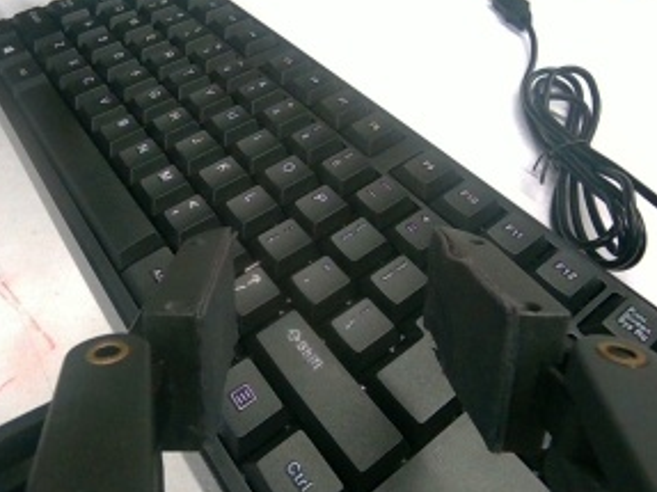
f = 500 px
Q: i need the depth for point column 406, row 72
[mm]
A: ~258 millimeters
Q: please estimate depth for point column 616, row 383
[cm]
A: ~6 centimeters
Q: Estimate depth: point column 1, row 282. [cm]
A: ~17 centimeters
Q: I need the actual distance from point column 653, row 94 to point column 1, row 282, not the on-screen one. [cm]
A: ~30 centimeters
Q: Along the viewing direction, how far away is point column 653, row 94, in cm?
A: ~26 centimeters
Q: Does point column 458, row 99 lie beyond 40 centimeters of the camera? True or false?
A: false
